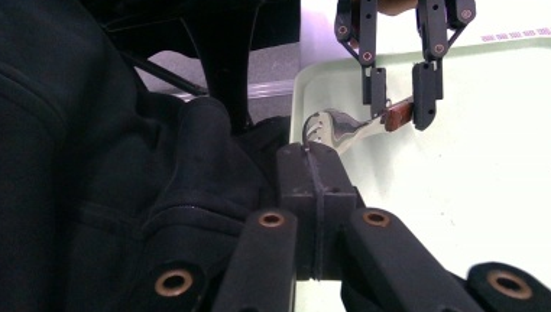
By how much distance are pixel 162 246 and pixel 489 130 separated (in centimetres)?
26.3

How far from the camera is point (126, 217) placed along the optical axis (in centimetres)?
23.4

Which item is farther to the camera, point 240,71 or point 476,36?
point 240,71

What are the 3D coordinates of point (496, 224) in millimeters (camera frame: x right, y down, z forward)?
(145, 45, 206)

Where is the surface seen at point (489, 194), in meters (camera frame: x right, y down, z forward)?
(0.150, 0.027, 0.220)

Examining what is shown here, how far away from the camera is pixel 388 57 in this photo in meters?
0.327

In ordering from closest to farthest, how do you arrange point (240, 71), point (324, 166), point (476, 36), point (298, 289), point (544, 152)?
1. point (324, 166)
2. point (298, 289)
3. point (544, 152)
4. point (476, 36)
5. point (240, 71)

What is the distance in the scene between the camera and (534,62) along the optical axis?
11.46 inches

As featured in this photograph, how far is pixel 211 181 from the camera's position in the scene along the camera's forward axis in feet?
0.813

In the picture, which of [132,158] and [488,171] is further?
[132,158]

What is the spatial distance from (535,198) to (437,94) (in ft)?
0.348

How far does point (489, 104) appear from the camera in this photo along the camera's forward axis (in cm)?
27.1

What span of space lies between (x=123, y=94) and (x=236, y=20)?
0.231m

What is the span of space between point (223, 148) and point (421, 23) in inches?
7.31

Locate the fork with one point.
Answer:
[343, 126]

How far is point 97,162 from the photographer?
242 millimetres

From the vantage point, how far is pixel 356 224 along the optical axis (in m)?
0.073

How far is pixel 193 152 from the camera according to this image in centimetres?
26.8
